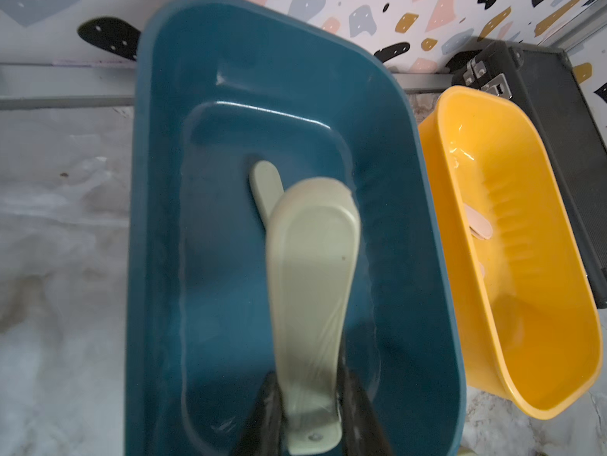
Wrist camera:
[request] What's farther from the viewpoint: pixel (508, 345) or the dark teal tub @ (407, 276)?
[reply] pixel (508, 345)
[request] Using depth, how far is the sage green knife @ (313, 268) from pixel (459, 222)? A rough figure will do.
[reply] roughly 143 millimetres
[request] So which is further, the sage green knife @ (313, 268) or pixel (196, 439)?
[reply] pixel (196, 439)
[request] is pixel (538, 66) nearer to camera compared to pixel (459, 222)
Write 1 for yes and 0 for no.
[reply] 0
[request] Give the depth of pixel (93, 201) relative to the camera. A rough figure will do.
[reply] roughly 149 millimetres
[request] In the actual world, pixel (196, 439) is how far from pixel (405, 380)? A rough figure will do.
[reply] roughly 124 millimetres
